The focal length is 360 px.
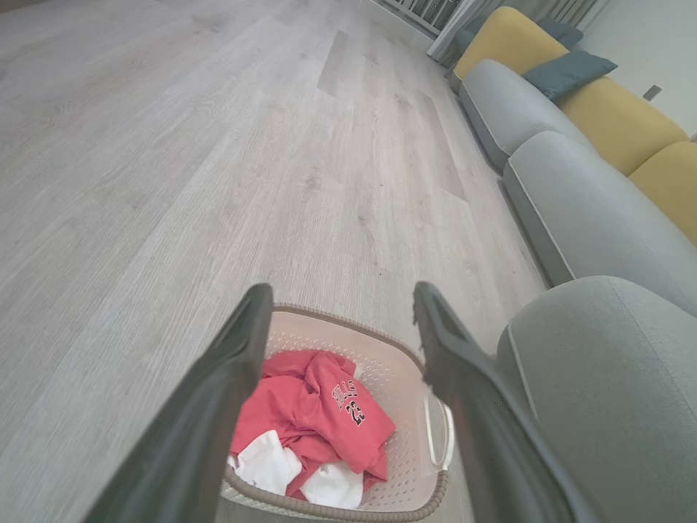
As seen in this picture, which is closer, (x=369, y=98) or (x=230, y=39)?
(x=230, y=39)

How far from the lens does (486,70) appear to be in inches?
95.93

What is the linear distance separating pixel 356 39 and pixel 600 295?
2540mm

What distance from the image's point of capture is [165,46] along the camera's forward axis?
1111 millimetres

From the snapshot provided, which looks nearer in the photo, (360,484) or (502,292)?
(360,484)

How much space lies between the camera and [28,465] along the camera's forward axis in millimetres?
387

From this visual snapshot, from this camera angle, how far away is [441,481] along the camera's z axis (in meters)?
0.43

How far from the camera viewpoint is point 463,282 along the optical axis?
1.05 meters

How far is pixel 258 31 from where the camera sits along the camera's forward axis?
161.0 centimetres

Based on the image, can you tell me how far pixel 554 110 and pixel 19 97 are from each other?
2.37 meters

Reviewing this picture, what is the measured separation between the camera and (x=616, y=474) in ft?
1.62

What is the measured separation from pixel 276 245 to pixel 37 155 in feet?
1.55

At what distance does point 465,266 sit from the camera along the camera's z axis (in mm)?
1126

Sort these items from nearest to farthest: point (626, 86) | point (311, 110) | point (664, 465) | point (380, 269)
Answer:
point (664, 465) → point (380, 269) → point (311, 110) → point (626, 86)

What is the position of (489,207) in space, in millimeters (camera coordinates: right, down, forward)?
(631, -245, 1577)

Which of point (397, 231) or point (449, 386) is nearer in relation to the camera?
point (449, 386)

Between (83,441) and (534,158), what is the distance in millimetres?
1838

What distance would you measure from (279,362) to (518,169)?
160.6 centimetres

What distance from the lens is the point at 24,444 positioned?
0.40m

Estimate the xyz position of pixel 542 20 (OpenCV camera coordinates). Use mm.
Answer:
(1881, -2338, 3261)

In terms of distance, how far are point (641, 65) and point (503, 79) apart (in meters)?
1.24

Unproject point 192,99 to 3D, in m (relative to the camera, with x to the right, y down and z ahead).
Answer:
(-0.446, -0.461, 0.990)

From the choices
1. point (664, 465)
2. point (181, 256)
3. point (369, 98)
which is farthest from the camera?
point (369, 98)
